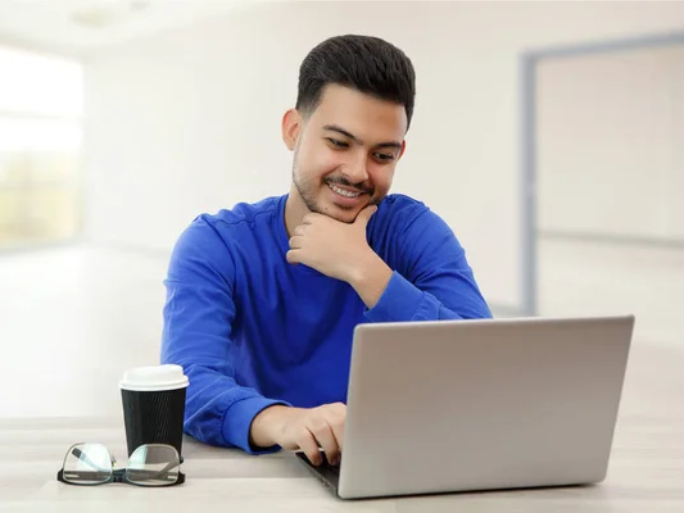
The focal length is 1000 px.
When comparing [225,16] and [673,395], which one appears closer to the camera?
[673,395]

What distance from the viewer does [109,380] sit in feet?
15.1

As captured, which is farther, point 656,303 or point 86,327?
point 656,303

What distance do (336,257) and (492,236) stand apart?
5.66 metres

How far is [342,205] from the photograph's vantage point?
5.27 feet

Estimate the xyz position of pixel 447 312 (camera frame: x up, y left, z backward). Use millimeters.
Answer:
(-84, -159, -1513)

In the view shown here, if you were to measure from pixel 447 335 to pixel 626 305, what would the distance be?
6.48 metres

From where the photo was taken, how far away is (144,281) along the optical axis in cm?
877

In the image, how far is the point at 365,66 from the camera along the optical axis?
1.54 meters

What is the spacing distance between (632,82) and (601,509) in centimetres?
1223

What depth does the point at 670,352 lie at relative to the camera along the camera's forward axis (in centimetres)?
548

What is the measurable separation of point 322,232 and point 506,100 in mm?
5515

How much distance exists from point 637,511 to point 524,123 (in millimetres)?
5898

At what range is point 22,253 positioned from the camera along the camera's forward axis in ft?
38.2

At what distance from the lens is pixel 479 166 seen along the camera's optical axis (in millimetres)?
7109

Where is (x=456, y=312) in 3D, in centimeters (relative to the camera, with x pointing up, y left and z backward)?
(-9, -18, -162)

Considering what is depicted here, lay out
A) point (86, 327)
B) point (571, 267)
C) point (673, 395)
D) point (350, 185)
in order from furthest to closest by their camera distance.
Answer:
point (571, 267), point (86, 327), point (673, 395), point (350, 185)

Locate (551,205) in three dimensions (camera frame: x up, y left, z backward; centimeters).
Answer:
(71, -292, -1399)

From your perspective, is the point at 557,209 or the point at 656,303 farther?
the point at 557,209

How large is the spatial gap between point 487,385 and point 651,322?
19.0ft

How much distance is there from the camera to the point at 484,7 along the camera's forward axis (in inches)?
273

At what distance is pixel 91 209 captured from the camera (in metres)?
13.0

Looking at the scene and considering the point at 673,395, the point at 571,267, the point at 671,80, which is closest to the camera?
the point at 673,395
